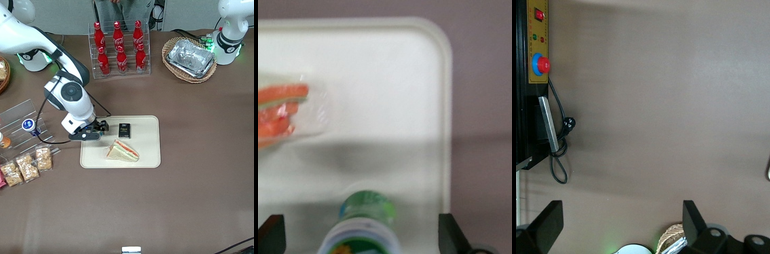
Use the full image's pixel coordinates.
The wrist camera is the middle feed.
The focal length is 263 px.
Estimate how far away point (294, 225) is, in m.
0.248
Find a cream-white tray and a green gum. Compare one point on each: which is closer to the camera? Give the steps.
Cream-white tray: at (385, 85), depth ≈ 23.7 cm
Green gum: at (362, 249), depth ≈ 16.1 cm
Depths: 16.1 < 23.7
Answer: green gum
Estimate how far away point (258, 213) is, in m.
0.248
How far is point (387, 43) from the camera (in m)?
0.234
